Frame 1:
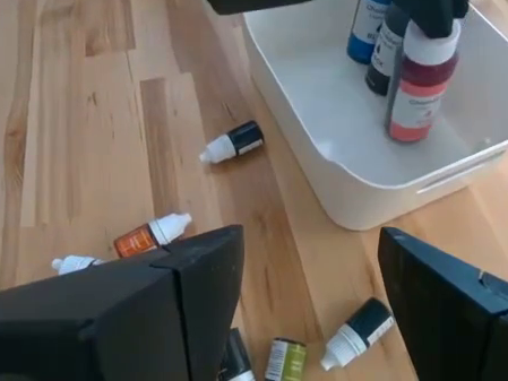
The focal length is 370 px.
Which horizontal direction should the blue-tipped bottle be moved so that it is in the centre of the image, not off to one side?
left
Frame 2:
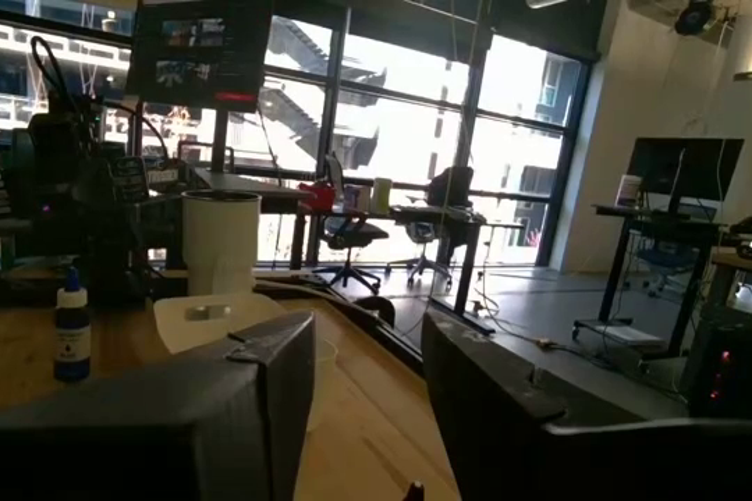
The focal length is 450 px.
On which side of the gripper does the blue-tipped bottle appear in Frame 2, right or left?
left
